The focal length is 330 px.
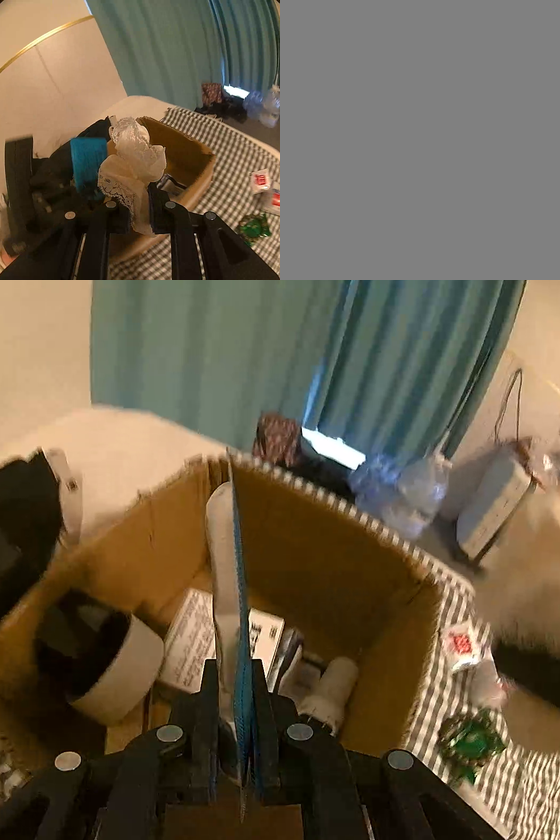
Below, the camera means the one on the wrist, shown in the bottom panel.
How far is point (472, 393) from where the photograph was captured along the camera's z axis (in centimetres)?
145.7

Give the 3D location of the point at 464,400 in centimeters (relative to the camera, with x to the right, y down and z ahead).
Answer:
(109.3, -92.1, 152.2)

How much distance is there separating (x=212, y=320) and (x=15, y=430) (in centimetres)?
63.2

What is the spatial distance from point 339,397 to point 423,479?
2.749ft

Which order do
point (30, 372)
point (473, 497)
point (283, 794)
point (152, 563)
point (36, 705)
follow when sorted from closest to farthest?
point (283, 794) → point (36, 705) → point (152, 563) → point (30, 372) → point (473, 497)

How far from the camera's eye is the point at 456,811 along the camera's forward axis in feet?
0.152

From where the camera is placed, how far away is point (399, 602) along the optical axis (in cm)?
26.7

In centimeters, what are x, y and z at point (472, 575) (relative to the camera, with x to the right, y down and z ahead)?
(107.4, 6.5, 160.0)

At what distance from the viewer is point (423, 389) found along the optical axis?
63.06 inches

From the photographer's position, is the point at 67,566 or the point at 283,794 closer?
the point at 283,794

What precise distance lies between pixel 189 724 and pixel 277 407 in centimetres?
181.5

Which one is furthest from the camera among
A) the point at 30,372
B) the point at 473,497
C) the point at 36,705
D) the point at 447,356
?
the point at 473,497

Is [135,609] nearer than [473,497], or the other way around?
[135,609]

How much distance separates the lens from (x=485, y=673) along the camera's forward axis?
0.344 meters

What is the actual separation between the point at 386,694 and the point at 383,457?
1711mm

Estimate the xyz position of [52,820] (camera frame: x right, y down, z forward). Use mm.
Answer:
(-41, 50, 36)

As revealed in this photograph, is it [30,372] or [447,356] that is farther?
[447,356]

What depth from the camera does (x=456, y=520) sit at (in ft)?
6.115

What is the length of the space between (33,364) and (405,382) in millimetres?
1849

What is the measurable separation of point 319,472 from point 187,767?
1.652 metres

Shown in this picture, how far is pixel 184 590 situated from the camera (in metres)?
0.331

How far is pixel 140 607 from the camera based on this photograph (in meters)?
0.267

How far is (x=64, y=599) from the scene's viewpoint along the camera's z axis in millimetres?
172
